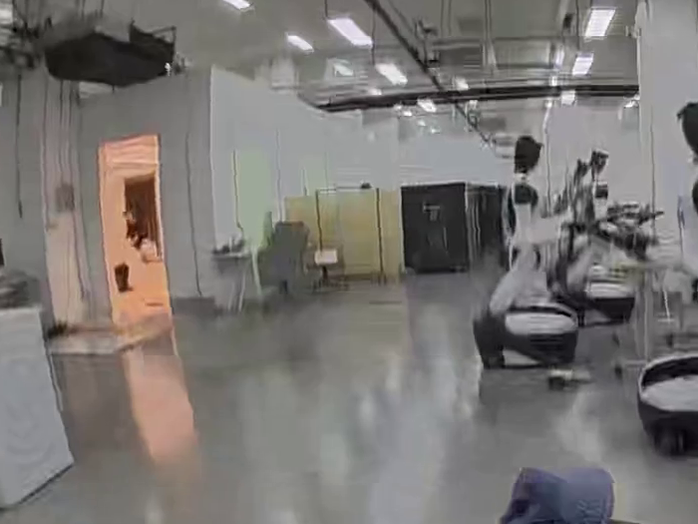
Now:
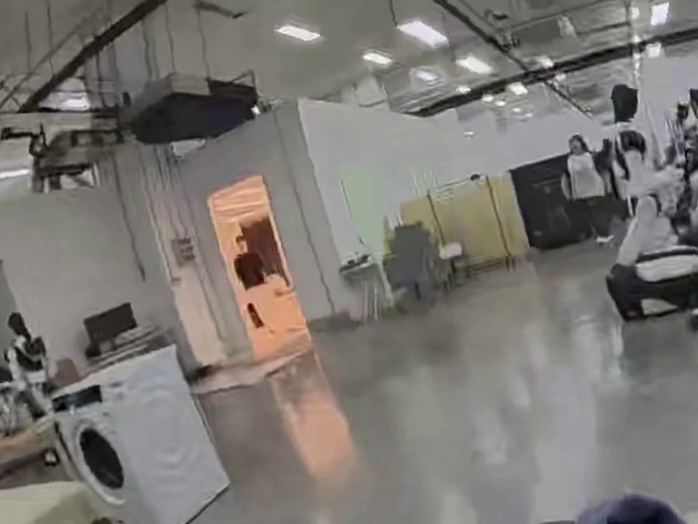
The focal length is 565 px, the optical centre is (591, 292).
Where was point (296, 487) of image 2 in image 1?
[135, 477]
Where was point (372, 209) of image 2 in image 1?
[258, 198]
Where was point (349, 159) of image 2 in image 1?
[247, 140]
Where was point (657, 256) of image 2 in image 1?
[528, 309]
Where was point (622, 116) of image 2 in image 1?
[522, 165]
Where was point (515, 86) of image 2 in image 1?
[425, 101]
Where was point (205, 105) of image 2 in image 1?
[122, 52]
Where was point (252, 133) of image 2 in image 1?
[159, 90]
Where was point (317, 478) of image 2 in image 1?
[157, 471]
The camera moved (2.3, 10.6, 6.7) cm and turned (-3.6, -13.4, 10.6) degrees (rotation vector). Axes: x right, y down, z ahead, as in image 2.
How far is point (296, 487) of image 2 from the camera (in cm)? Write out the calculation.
Same point in image 1: (135, 477)
Lens distortion: too large to triangulate
Depth by eye ≈ 250.8 cm
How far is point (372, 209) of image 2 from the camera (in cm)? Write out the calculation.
Same point in image 1: (258, 198)
Lens distortion: too large to triangulate
Depth by eye ≈ 745.7 cm
